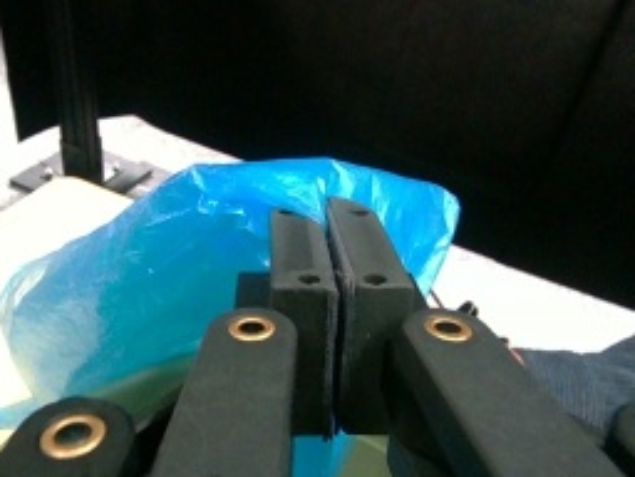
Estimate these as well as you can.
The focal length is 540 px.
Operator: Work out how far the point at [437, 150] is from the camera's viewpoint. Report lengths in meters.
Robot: It's 1.264 m away.
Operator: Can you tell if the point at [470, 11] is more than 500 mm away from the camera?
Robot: Yep.
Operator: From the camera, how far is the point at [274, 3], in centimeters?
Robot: I'd estimate 123.2 cm.
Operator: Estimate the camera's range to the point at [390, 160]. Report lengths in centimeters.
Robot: Depth: 132.2 cm.
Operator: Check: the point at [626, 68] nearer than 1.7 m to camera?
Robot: Yep.
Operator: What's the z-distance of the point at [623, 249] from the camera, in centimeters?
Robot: Roughly 122.6 cm from the viewpoint.
